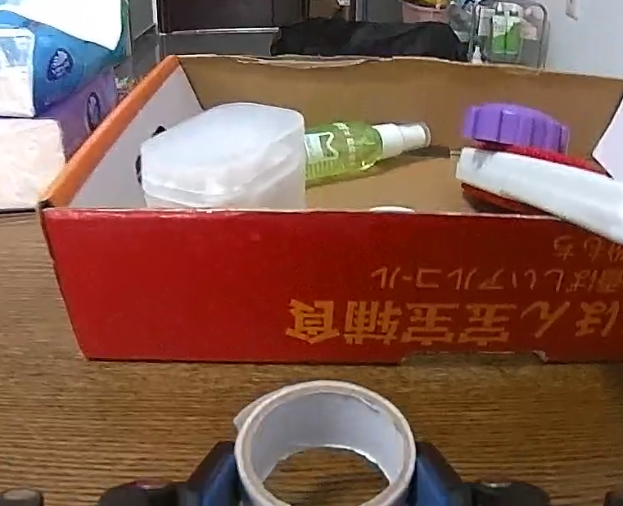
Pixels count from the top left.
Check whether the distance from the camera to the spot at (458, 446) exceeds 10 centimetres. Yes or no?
Yes
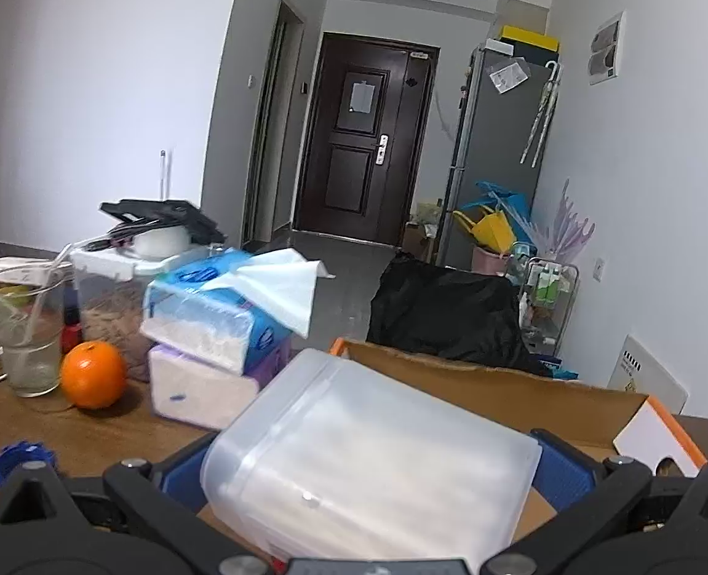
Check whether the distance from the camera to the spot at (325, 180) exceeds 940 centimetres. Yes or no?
No
